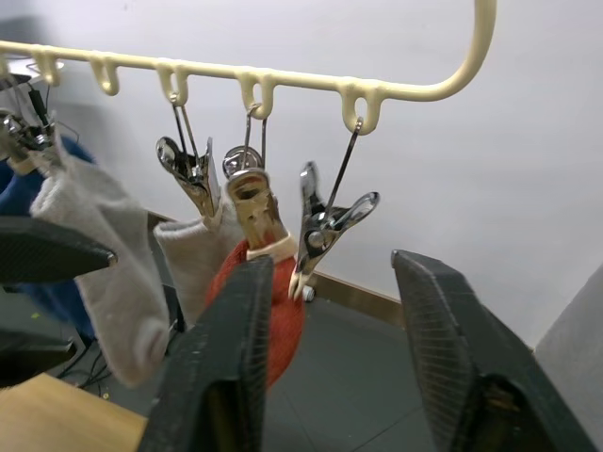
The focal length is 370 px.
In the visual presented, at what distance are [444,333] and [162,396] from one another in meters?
0.05

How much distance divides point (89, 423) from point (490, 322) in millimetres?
332

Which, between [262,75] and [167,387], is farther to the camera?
[262,75]

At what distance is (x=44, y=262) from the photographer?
0.13 metres

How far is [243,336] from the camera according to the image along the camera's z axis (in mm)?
65

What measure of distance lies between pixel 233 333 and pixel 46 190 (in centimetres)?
22.6

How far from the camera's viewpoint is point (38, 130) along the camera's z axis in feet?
0.77

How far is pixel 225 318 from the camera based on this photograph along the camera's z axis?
0.229 ft

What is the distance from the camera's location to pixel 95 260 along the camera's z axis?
0.14m

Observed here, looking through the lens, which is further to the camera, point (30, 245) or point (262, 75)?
point (262, 75)

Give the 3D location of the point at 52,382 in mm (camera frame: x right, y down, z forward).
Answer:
(-214, 134, 320)

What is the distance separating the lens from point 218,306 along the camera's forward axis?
7.3 centimetres

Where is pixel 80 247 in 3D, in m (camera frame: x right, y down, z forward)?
(-0.081, 0.007, 0.136)

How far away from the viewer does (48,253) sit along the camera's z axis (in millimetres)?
131

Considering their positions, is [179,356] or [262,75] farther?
[262,75]

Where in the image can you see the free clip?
(325, 226)

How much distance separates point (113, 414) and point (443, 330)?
318 mm

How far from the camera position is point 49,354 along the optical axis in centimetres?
15.3
